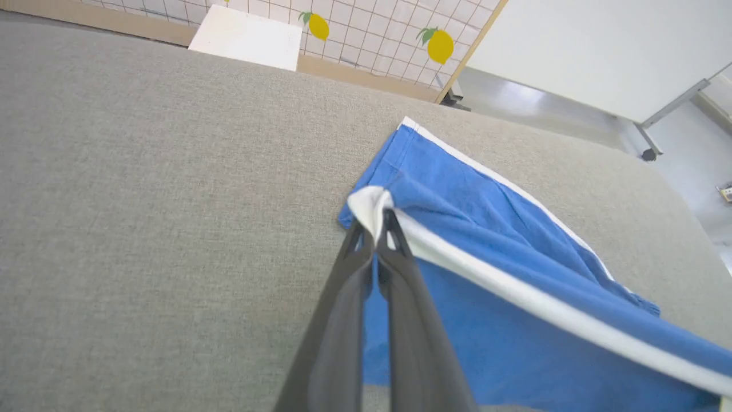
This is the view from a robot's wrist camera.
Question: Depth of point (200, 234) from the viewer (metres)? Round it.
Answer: 0.18 metres.

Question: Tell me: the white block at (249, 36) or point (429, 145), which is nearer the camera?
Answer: Point (429, 145).

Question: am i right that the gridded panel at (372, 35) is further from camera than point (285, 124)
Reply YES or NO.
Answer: YES.

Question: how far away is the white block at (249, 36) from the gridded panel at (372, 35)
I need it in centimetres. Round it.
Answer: 31 centimetres.

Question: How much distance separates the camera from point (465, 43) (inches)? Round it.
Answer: 30 inches.

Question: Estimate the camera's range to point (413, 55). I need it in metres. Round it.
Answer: 0.79 metres.

